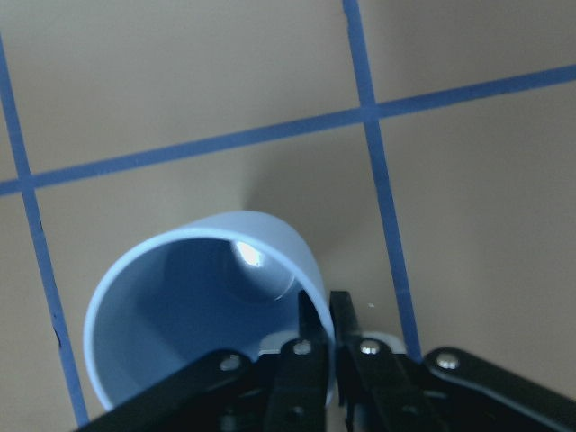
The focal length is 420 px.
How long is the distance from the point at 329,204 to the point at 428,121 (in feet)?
0.265

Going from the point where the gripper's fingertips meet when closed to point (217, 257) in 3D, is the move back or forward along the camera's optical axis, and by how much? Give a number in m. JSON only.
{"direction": "forward", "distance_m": 0.078}

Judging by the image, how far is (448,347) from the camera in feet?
0.364

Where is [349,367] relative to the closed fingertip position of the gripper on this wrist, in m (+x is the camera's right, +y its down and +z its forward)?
(0.003, 0.002, -0.048)

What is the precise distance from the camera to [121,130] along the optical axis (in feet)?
0.909

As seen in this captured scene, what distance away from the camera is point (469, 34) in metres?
0.256

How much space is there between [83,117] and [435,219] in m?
0.239

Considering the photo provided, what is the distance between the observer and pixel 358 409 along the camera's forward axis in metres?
0.104

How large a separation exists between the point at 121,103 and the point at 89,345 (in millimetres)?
186

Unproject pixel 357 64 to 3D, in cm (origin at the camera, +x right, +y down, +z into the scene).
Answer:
(3.9, -9.4, 26.3)

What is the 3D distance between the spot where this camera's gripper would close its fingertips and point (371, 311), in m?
0.125

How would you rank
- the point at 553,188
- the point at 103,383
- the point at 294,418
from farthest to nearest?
the point at 553,188
the point at 103,383
the point at 294,418

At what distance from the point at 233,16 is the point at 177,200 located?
122 mm

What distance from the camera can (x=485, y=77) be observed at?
25.8cm

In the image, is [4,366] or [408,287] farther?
[4,366]

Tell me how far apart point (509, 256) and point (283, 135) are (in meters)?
0.163

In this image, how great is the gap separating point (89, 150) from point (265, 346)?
218 mm

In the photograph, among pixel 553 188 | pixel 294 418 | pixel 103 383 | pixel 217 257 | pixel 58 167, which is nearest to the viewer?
pixel 294 418

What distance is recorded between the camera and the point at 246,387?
10.5 cm

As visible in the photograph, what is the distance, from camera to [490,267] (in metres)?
0.268

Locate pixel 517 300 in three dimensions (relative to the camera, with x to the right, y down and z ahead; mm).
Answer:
(142, 55, 268)

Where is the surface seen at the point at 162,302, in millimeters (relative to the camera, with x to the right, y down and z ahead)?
(-57, 38, 180)

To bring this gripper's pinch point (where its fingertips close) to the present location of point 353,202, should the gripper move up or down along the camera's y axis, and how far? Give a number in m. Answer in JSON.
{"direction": "up", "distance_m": 0.047}

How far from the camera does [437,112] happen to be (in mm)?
262

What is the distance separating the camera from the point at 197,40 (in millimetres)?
268

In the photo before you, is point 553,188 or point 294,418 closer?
point 294,418

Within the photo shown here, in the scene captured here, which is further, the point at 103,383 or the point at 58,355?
the point at 58,355
